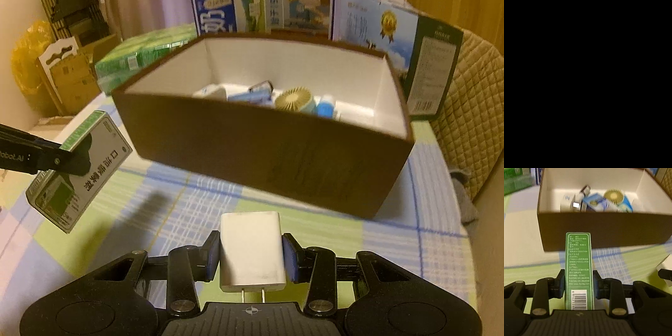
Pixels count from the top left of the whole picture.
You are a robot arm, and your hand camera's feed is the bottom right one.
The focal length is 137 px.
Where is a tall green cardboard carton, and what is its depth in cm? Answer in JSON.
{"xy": [579, 269], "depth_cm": 14.1}
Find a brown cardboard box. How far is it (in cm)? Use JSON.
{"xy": [610, 231], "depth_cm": 26.5}
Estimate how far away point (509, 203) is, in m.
0.382
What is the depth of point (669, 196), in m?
0.314
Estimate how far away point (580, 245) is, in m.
0.156
